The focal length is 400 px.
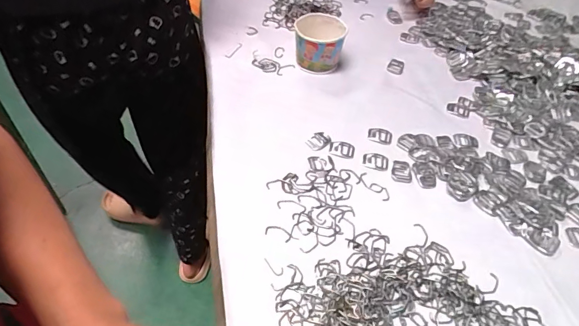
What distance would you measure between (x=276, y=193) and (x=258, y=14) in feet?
1.512

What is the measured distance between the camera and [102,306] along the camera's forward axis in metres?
0.258

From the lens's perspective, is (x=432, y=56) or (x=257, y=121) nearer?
(x=257, y=121)

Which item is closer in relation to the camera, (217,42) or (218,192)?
(218,192)

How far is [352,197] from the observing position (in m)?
0.555

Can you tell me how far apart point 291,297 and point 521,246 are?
31.5 centimetres

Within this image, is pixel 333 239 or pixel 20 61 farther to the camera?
pixel 20 61

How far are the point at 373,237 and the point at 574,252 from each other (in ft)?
0.878

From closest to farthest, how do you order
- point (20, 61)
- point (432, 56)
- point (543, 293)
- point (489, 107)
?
1. point (543, 293)
2. point (20, 61)
3. point (489, 107)
4. point (432, 56)

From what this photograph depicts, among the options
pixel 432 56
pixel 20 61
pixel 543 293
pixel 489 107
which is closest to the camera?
pixel 543 293

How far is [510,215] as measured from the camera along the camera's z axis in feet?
1.805

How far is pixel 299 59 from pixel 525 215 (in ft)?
1.451

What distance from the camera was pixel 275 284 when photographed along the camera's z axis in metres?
0.464

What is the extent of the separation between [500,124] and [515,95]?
7.9 cm

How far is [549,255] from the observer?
516mm

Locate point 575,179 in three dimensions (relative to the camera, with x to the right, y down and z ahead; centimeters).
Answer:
(44.0, 2.5, 61.2)

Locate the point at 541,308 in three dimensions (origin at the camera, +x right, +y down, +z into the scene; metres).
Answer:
(0.294, 0.170, 0.463)

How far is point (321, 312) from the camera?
441 mm

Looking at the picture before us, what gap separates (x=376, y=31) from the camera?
2.868 feet

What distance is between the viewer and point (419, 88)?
0.731 metres

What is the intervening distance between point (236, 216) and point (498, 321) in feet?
1.093

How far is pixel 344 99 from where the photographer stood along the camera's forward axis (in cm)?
69.6

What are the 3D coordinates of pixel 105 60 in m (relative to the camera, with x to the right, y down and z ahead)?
(-0.300, -0.168, 0.649)
